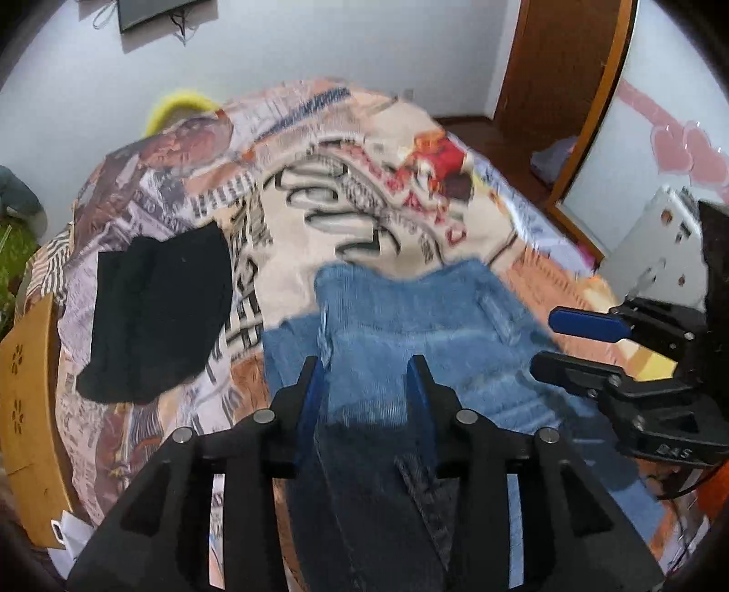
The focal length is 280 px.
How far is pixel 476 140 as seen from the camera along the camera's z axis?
5.360 ft

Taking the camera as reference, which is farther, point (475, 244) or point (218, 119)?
point (218, 119)

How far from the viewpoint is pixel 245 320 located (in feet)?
0.745

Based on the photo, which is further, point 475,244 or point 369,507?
point 475,244

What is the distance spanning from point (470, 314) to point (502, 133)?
2.270 meters

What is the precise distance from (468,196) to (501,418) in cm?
37.2

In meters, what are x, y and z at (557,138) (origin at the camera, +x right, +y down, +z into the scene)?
(1.311, -1.058, 1.353)

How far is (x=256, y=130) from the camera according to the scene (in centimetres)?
44.1

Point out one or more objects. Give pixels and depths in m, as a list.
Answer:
- printed blanket (291, 213): 0.283 m

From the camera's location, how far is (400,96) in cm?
140.6

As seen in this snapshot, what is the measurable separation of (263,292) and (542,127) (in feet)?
6.981

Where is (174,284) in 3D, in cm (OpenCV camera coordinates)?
(-26.1, -1.3, 32.0)

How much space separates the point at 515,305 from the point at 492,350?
2.09 inches

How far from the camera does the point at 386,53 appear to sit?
1.117m

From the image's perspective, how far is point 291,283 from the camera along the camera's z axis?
0.765 feet

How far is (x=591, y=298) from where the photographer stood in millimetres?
290

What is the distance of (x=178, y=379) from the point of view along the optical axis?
26.0 cm

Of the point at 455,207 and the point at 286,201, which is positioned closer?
the point at 286,201
